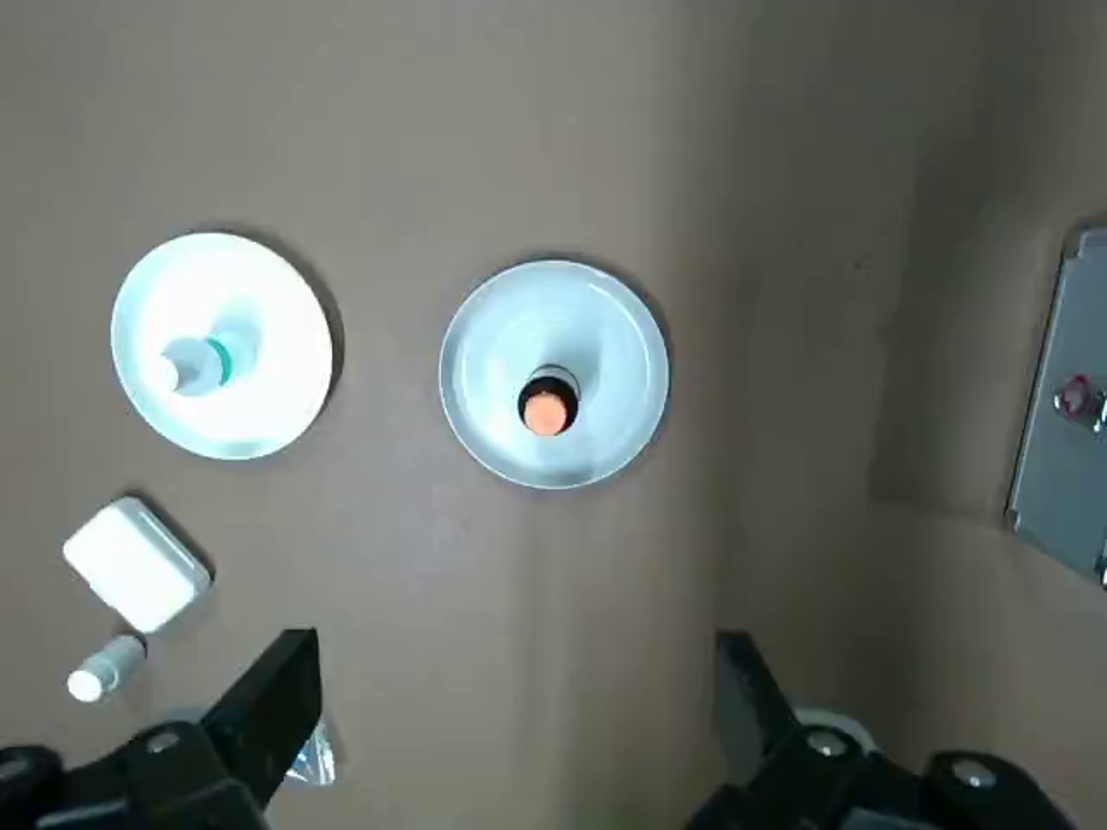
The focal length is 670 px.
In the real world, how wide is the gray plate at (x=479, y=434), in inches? I'd say 7.3 in.
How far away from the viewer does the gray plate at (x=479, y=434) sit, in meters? 0.560 m, roughly.
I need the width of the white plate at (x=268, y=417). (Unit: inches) Maybe 7.4 in.
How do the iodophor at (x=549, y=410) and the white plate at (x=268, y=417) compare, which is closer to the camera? The iodophor is in front.
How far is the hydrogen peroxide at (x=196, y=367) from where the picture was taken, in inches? Close to 19.8 in.
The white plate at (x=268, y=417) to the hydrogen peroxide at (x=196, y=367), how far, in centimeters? approx 7.6 cm
